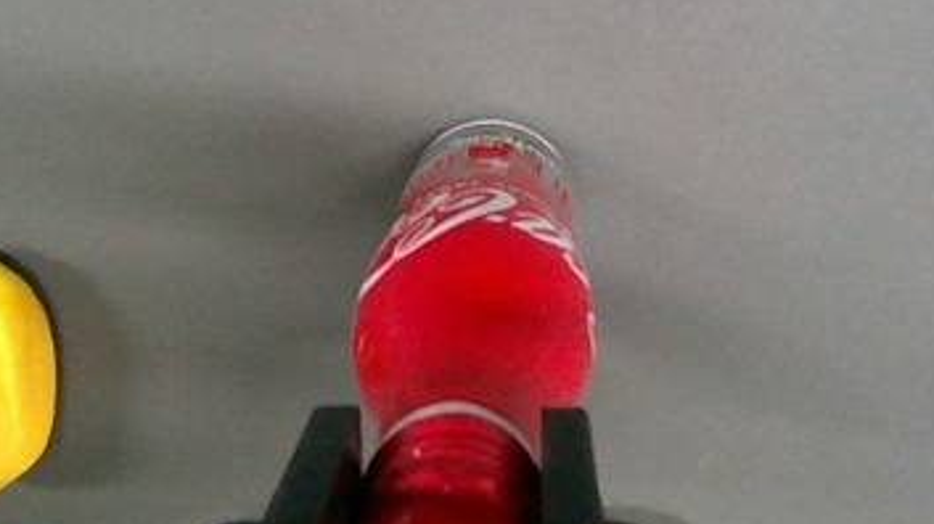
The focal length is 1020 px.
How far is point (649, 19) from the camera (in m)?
0.30
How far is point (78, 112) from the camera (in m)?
0.30
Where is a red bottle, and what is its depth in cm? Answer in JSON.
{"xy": [477, 297], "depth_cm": 18.2}
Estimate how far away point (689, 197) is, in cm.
31.1
